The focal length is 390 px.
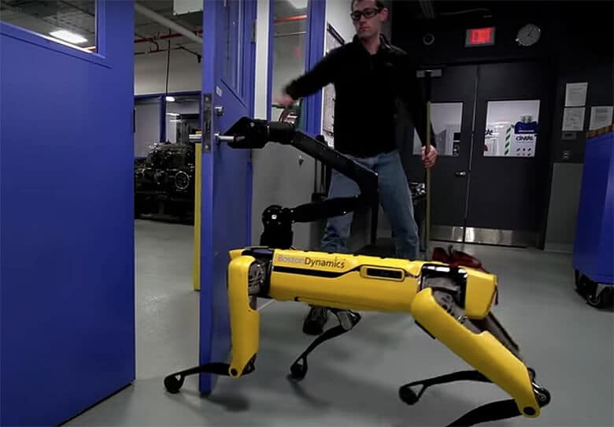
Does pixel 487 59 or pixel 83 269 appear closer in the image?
pixel 83 269

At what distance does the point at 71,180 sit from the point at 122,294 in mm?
412

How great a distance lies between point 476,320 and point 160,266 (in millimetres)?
2622

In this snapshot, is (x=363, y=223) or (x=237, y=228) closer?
(x=237, y=228)

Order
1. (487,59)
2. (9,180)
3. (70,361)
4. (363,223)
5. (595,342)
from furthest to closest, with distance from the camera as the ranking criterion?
(487,59) > (363,223) > (595,342) > (70,361) > (9,180)

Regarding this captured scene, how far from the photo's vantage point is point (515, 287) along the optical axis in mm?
2812

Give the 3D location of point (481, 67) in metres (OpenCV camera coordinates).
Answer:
(2.12, -1.78, 4.77)

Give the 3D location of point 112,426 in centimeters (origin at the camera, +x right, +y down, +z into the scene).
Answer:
(-55, 60, 111)

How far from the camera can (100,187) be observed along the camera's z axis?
115 centimetres

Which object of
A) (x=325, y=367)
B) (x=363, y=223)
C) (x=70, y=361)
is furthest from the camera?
(x=363, y=223)

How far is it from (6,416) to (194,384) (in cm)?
54

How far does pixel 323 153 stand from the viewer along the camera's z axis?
1329mm

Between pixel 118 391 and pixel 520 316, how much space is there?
2.04 meters

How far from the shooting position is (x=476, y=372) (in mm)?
1287

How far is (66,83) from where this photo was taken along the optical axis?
102 cm

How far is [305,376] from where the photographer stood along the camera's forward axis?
4.71 ft

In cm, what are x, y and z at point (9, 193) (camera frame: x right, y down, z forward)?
(-69, -5, 91)

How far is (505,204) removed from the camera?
4.79 metres

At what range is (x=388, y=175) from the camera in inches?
76.4

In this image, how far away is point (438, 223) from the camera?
5055 millimetres

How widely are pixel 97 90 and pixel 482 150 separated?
4.66 m

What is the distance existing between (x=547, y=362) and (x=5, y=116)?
2.03m

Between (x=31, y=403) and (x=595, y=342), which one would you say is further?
(x=595, y=342)
